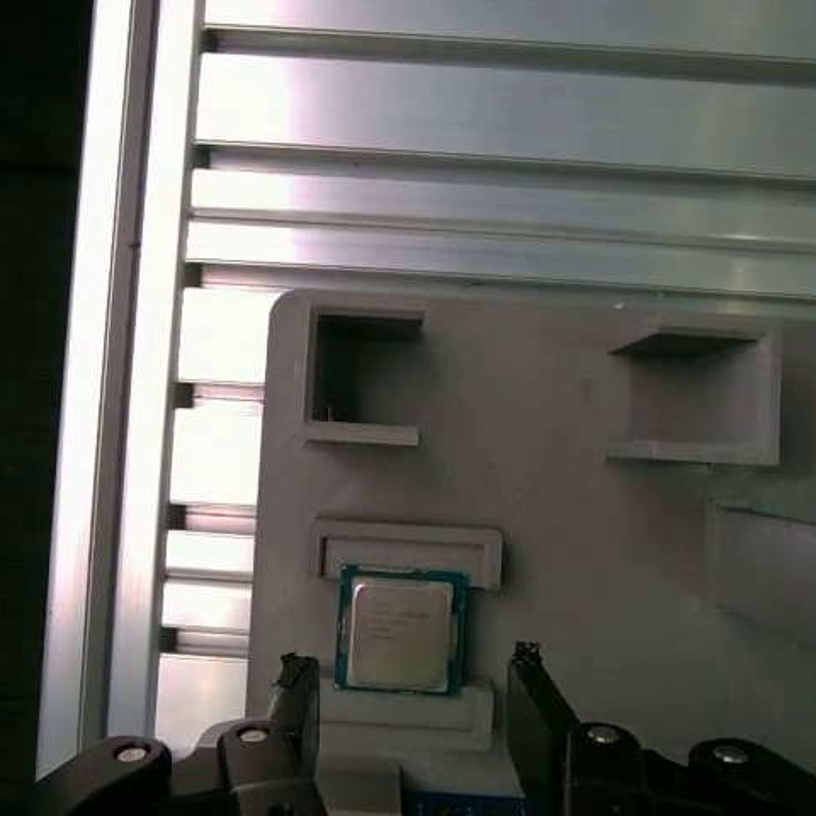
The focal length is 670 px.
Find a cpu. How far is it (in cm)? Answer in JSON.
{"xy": [402, 631], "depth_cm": 19.7}
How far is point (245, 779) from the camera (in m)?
0.093
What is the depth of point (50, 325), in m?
1.088
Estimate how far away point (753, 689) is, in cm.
21.0
